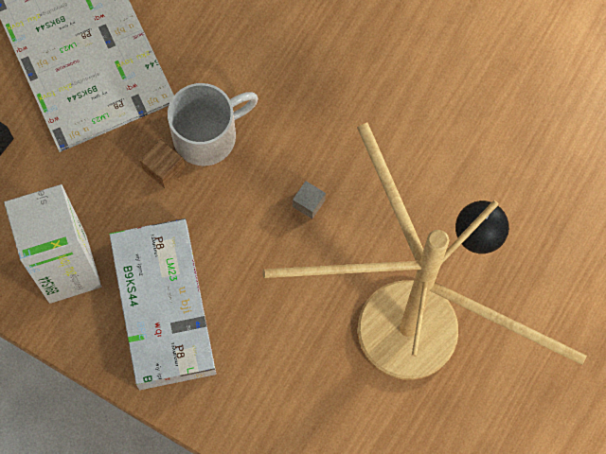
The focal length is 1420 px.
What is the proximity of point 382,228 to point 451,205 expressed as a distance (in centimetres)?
9.1

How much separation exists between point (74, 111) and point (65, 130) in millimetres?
28

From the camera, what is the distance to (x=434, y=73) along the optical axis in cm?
181.3

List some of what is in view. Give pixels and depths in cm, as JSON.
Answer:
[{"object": "ball", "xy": [486, 229], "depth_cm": 148.2}]

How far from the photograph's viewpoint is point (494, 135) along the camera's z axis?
178.8cm

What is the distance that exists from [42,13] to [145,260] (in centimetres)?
36.9

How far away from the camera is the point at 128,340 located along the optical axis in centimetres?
170.8

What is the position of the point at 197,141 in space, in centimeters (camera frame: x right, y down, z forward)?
(-13.2, -10.7, 178.0)

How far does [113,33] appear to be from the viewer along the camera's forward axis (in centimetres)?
181.7

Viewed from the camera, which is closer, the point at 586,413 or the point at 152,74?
the point at 586,413

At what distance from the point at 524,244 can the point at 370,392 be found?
265mm

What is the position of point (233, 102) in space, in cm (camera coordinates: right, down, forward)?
(-8.4, -15.1, 172.7)

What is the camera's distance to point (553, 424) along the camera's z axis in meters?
1.68

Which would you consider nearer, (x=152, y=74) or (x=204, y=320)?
(x=204, y=320)

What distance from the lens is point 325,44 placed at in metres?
1.82

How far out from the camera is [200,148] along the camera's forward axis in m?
1.71

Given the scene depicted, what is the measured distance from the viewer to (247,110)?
5.803 feet
